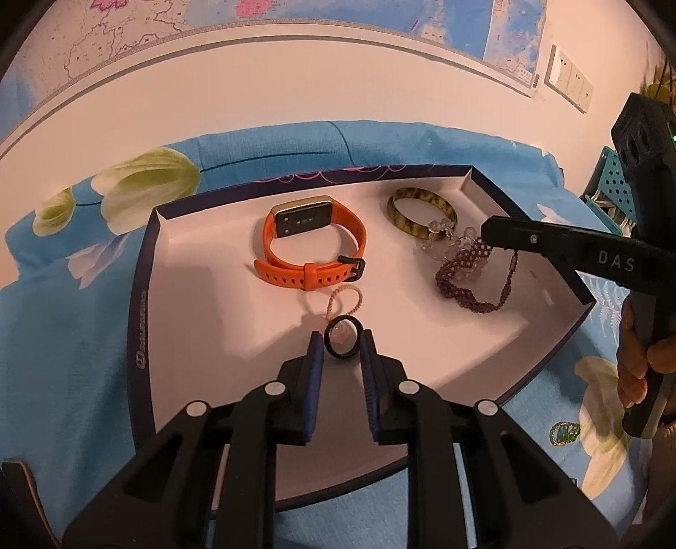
How much distance lies between the spot at pixel column 249, row 256 and the spot at pixel column 300, row 205, point to point (millimeters)? Just the number. -> 47
How far away from the viewer does the spot at pixel column 300, row 205 sit (millimeters)? Just the number. -> 164
Any idea how far the spot at pixel column 315, row 241 is from the spot at pixel column 255, row 271 (millimeters)? Just the number. -> 46
How far away does the spot at pixel column 315, row 241 sit from the point where this was shot (millimeters)? Just the number. -> 176
